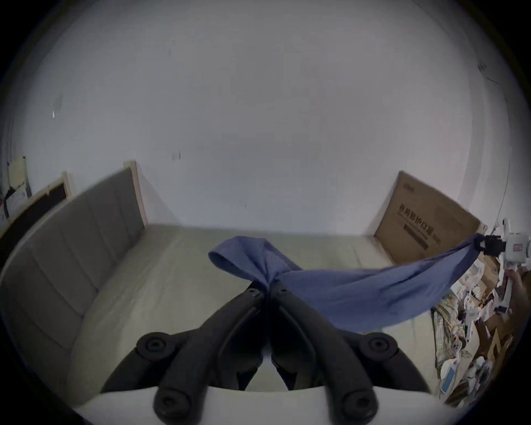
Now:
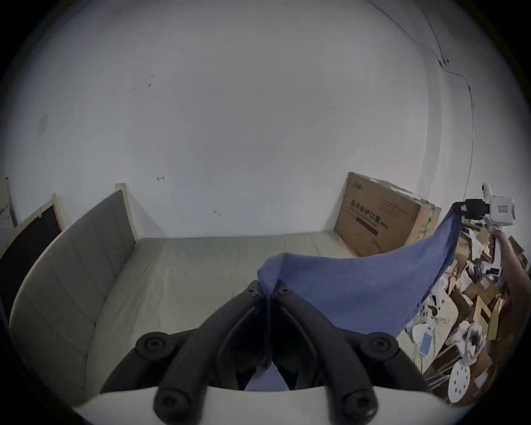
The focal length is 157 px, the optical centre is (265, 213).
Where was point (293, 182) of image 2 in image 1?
[339, 173]
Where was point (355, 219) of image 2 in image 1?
[403, 226]
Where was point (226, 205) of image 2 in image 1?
[254, 193]
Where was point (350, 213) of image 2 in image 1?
[398, 219]
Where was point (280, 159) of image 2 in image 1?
[326, 142]
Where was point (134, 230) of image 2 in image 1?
[143, 214]
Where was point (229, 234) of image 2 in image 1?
[254, 229]
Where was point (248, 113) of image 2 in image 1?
[289, 81]
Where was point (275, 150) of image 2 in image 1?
[321, 131]
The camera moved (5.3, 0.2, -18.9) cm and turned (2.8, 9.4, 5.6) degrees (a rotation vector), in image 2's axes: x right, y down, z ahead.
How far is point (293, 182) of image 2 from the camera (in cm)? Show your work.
In image 1: (339, 173)
Lens distortion: too large to triangulate
Estimated depth ≈ 96.6 cm
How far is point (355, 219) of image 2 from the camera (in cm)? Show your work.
In image 1: (403, 226)
Lens distortion: too large to triangulate
Estimated depth ≈ 101.5 cm
